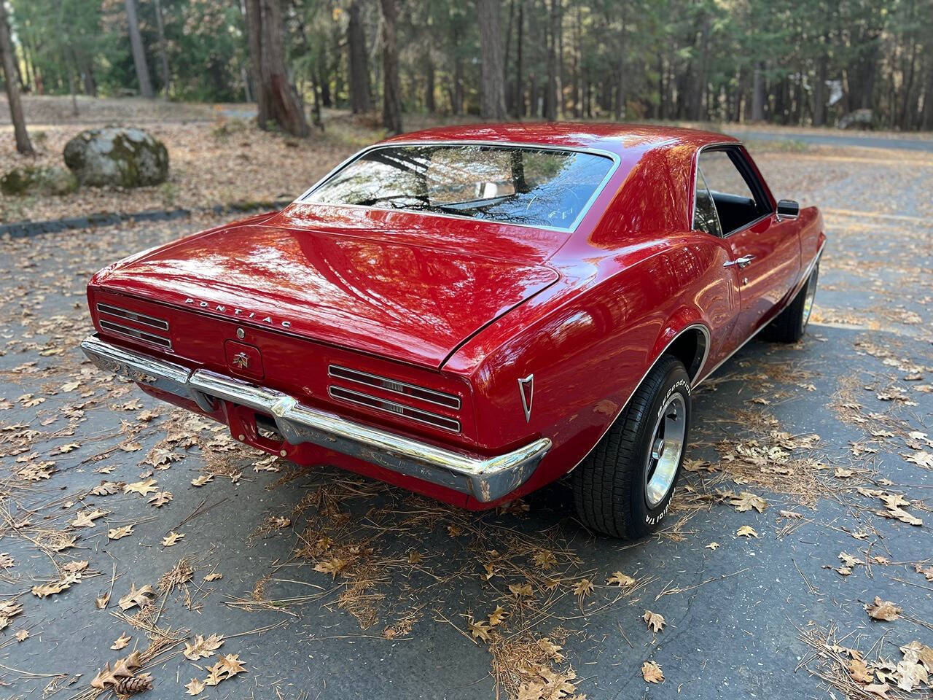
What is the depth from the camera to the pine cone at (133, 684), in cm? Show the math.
Edge pixels: (113, 690), (152, 680)
Physical span across the view ≈ 13.2 cm
Span in the image = √((152 - 113)² + (690 - 680)²) = 40 px
Focal length ≈ 700 px
Distance = focal length · physical span / span in the image = 700 · 13.2 / 40 = 231.0 cm
